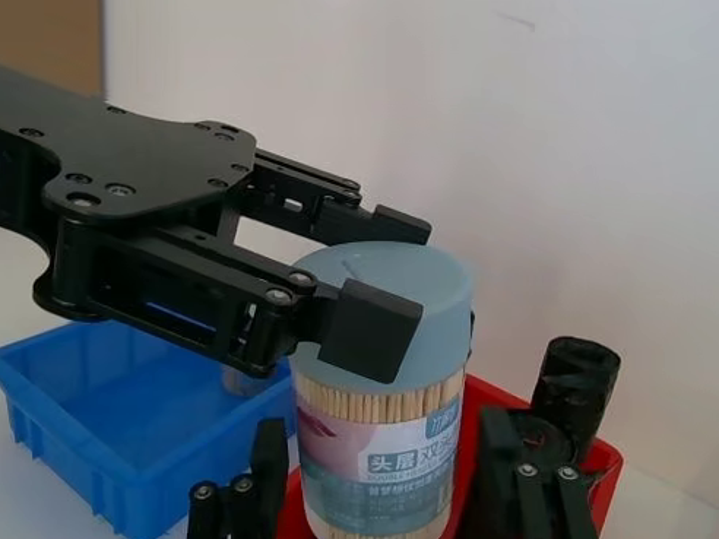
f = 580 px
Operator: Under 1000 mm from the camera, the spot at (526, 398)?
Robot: Yes
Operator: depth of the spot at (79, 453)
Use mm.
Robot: It's roughly 360 mm from the lens.
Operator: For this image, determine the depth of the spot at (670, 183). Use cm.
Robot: The depth is 43.9 cm.
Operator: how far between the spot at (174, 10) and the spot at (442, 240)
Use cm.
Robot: Close to 44.2 cm.
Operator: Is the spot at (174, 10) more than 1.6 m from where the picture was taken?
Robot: No
